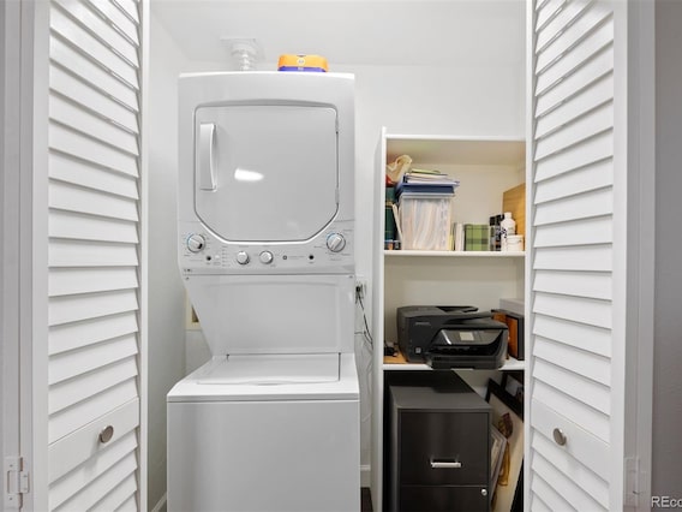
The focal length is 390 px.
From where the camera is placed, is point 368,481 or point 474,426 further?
point 368,481

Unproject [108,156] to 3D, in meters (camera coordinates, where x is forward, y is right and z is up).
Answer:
(0.92, -0.54, 0.23)

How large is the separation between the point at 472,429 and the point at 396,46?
6.09 ft

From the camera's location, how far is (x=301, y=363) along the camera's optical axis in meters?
1.59

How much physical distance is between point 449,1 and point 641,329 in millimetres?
1557

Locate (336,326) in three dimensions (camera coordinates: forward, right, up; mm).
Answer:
(1627, -17, -293)

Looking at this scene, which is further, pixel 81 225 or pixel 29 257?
pixel 81 225

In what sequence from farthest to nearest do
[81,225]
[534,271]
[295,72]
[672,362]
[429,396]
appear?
[429,396]
[295,72]
[534,271]
[81,225]
[672,362]

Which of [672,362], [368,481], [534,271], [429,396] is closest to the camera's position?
[672,362]

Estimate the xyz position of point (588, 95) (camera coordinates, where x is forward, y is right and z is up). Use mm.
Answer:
(784, 502, 324)

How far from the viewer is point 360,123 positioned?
7.31 ft

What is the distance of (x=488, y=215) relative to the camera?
2219 mm

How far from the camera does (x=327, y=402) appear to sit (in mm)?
1300

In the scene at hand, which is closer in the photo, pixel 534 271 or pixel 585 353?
pixel 585 353

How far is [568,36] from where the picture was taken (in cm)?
86

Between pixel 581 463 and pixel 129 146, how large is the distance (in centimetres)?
127

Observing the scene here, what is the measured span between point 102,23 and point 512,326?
195 cm

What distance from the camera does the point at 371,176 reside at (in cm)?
223

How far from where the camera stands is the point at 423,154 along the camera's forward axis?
2057 millimetres

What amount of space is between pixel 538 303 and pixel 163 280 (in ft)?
5.49

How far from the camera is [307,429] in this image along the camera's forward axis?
1.29 metres

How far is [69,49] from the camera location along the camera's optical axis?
0.78 metres

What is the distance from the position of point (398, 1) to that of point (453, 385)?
5.73 feet
